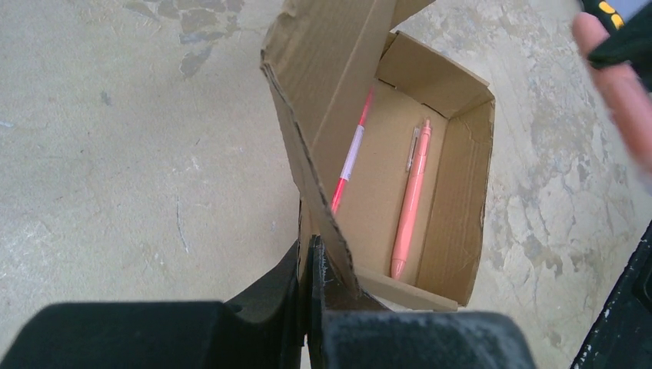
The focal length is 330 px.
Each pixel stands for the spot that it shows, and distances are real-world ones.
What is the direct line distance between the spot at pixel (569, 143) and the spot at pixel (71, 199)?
45.5 centimeters
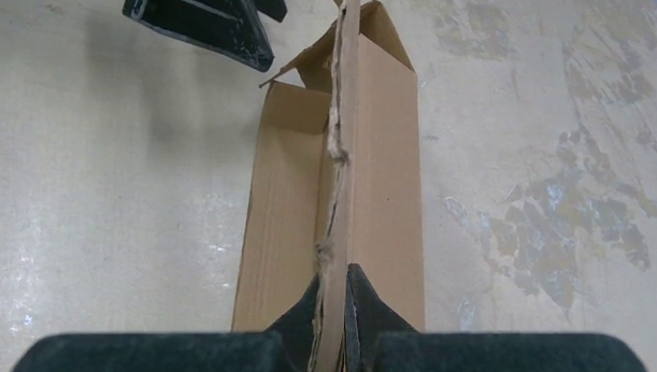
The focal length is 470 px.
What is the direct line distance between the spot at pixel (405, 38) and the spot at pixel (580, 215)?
20.9 centimeters
